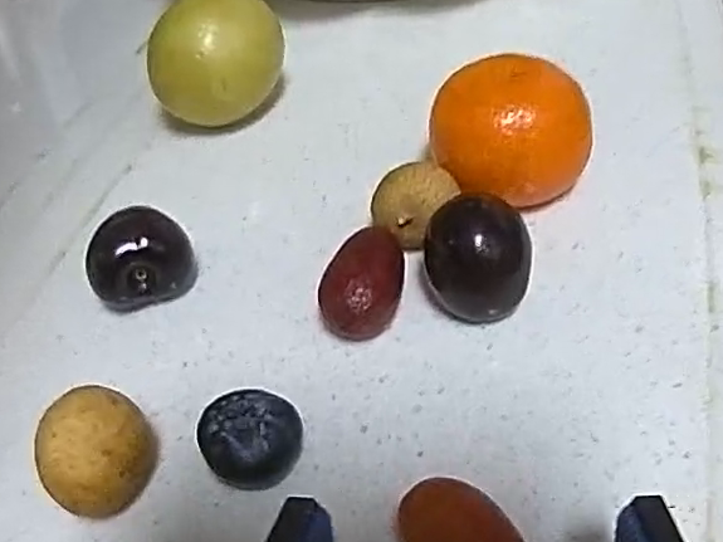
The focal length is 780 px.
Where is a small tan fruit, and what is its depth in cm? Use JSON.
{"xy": [415, 200], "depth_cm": 19.3}
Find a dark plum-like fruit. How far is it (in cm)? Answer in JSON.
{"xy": [478, 257], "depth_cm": 17.5}
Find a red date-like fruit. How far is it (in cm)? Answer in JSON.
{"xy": [358, 282], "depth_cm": 17.8}
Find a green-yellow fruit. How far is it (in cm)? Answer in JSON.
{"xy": [214, 55], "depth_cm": 23.0}
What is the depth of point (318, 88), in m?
0.272
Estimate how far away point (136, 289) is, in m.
0.189
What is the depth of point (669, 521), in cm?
10.5
